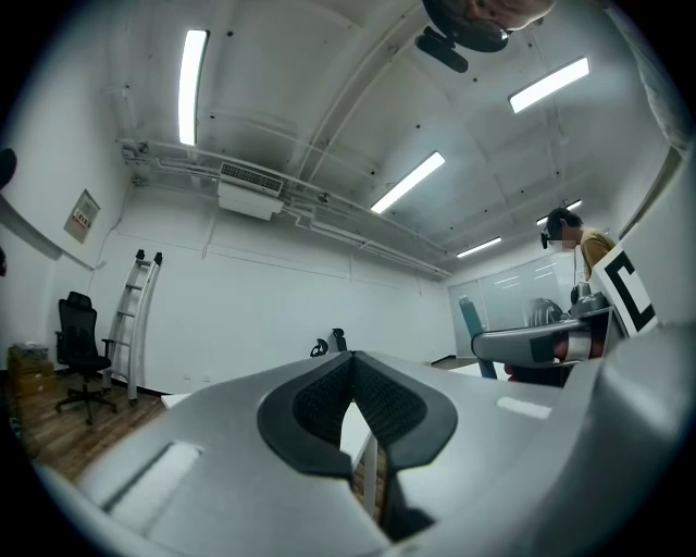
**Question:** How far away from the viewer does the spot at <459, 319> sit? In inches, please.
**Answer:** 814.4 inches

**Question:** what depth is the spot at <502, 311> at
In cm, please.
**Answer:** 1584.1 centimeters

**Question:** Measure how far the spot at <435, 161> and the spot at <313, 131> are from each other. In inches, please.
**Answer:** 280.0 inches

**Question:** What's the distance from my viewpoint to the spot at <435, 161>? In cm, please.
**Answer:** 699.7 centimeters

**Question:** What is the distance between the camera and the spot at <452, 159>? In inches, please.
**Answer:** 392.9 inches

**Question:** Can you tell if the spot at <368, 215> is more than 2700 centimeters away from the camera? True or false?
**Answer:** false

